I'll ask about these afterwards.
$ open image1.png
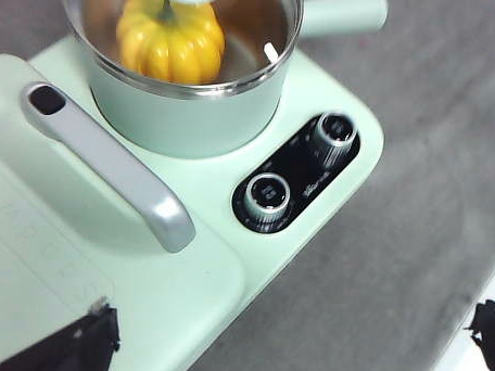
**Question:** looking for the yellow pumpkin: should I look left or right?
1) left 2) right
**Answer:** 1)

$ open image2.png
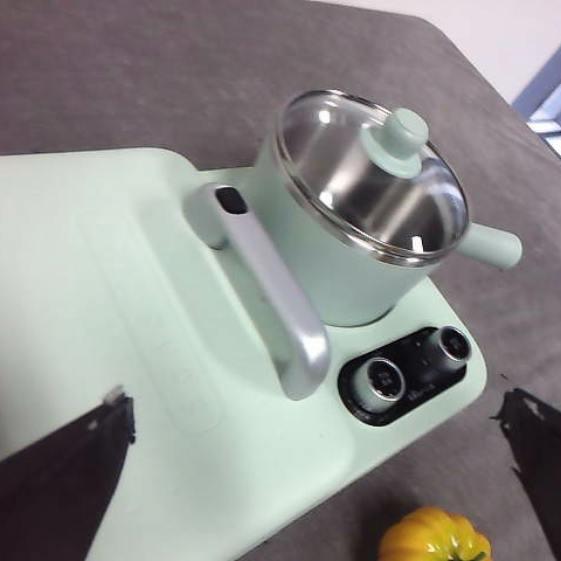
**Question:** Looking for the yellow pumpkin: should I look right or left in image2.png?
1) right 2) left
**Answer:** 1)

